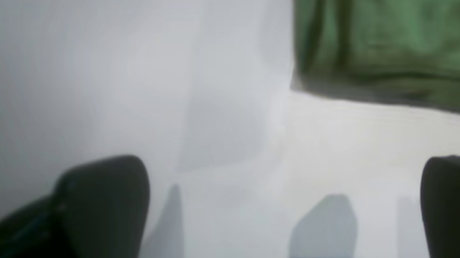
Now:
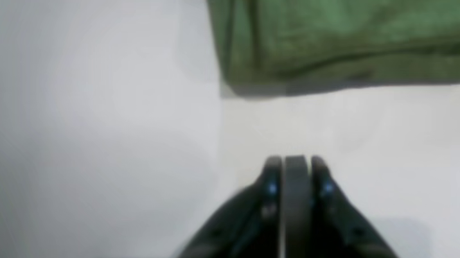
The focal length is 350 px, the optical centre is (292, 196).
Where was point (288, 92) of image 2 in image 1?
[350, 98]
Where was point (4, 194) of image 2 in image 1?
[63, 139]
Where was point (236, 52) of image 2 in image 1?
[319, 50]
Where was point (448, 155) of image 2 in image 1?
out of view
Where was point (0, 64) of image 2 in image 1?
[88, 15]
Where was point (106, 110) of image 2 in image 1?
[183, 79]
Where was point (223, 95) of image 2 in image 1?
[293, 88]
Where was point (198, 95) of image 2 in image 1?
[271, 83]
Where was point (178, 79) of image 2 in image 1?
[256, 65]
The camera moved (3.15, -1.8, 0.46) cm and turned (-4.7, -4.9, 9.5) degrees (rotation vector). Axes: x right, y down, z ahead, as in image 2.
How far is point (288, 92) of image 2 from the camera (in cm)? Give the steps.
In image 1: (350, 98)
Lens distortion: small
Corrected for the turn = (350, 98) rotated by (4.7, 4.9, -9.5) degrees = (363, 53)
Disparity in x = 363 - 288 = 75 px
Pixels from centre = 363 - 292 = 71 px
Depth = (focal length * move right - pixels from centre * move ahead) / disparity = (350 * 3.15 - 71 * 0.46) / 75 = (1102.5 - 32.66) / 75 = 1069.84 / 75 = 14.3 cm
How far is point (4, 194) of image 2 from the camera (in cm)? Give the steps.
In image 1: (63, 139)
Lens distortion: small
Corrected for the turn = (63, 139) rotated by (4.7, 4.9, -9.5) degrees = (93, 148)
Disparity in x = 93 - 4 = 89 px
Pixels from centre = 93 - 292 = -199 px
Depth = (focal length * move right - pixels from centre * move ahead) / disparity = (350 * 3.15 - (-199) * 0.46) / 89 = (1102.5 - (-91.54)) / 89 = 1194.04 / 89 = 13.4 cm
